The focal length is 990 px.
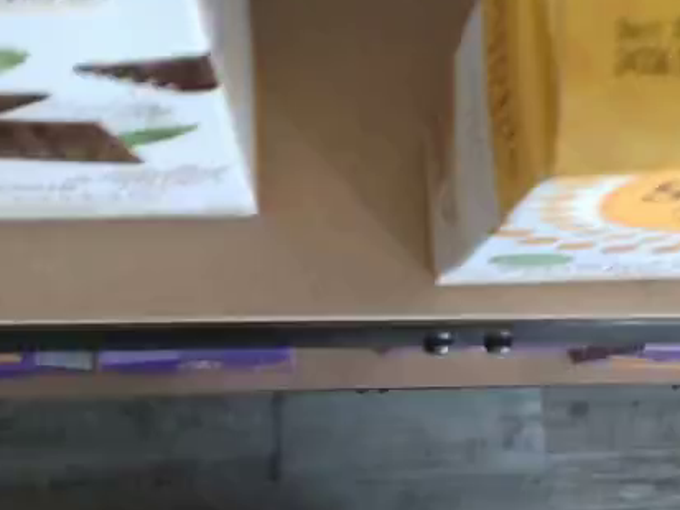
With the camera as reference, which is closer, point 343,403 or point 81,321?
point 81,321

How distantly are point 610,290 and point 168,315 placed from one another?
4.97 inches

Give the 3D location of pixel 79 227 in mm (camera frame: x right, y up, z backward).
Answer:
(-73, 8, -282)

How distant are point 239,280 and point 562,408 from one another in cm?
79.5

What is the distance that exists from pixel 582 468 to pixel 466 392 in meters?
0.14

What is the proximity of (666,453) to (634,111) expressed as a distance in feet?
3.08

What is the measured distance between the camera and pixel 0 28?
0.14 m

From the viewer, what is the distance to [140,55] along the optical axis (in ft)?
0.51

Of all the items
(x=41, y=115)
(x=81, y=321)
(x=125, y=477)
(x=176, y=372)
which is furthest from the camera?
(x=125, y=477)

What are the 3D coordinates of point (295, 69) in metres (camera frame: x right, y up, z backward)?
(-0.013, 0.054, -0.291)

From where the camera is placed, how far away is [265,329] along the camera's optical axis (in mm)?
305

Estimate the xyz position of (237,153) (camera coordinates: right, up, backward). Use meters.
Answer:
(-0.022, 0.022, -0.217)

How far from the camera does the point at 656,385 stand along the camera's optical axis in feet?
3.36

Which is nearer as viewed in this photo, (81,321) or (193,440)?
(81,321)

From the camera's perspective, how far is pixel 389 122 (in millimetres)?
290

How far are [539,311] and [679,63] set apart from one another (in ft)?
0.46

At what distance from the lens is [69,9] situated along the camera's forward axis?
13.6 cm

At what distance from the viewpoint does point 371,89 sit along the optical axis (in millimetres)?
291

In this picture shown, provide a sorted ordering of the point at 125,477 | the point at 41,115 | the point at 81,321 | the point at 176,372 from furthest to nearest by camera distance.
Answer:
the point at 125,477 → the point at 176,372 → the point at 81,321 → the point at 41,115

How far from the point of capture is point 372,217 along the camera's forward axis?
285 millimetres

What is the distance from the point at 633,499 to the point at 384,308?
81.1 centimetres

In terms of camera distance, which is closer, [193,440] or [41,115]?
[41,115]

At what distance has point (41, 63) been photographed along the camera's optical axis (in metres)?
0.15
